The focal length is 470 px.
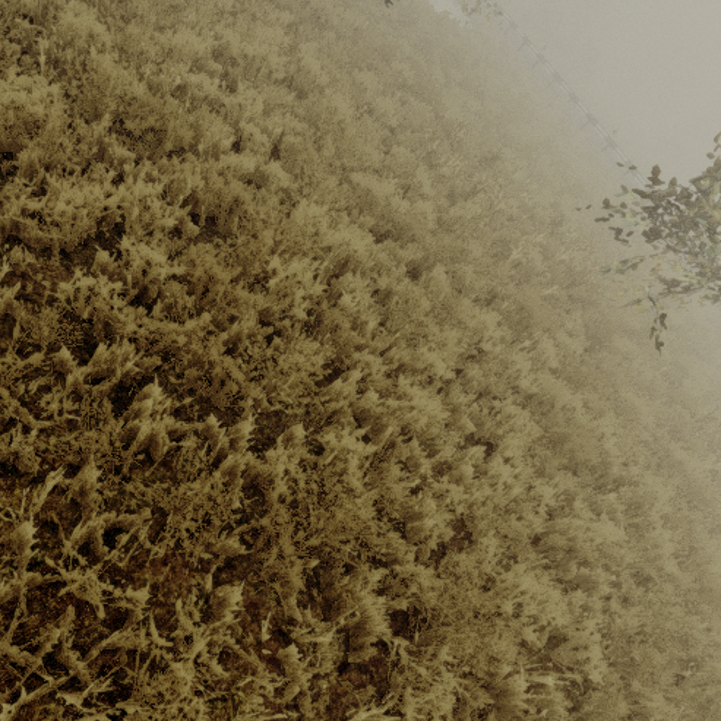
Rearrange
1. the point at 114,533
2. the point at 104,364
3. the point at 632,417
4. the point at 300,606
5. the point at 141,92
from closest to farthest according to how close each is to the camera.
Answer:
the point at 114,533, the point at 104,364, the point at 300,606, the point at 141,92, the point at 632,417

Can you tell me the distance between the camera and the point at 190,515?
8.36 feet

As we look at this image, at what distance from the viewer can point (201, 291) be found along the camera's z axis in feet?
12.2

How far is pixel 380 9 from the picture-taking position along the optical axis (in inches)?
529

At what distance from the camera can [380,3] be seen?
12615mm

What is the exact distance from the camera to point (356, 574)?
321 centimetres

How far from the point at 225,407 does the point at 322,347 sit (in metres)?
1.05

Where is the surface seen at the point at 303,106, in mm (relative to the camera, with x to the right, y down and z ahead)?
(-848, -3727, 6744)

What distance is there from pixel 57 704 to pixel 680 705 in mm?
5074

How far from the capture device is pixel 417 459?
4.44m

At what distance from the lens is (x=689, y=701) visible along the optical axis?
4838 millimetres

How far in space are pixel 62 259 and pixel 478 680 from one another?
4.50 m

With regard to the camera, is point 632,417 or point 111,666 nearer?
point 111,666

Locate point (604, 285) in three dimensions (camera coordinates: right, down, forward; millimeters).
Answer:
(5689, -1760, 11214)

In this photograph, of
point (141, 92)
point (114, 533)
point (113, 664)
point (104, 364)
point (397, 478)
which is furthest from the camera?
point (141, 92)

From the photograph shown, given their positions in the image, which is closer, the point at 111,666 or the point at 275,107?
the point at 111,666

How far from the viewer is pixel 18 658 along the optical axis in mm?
2118

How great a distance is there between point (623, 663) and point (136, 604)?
4.44 metres

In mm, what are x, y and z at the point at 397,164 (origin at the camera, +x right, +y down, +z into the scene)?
(544, -3007, 7145)

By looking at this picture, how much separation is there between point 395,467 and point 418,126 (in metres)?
7.69

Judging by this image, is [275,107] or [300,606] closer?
[300,606]

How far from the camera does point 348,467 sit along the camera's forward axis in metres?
3.56
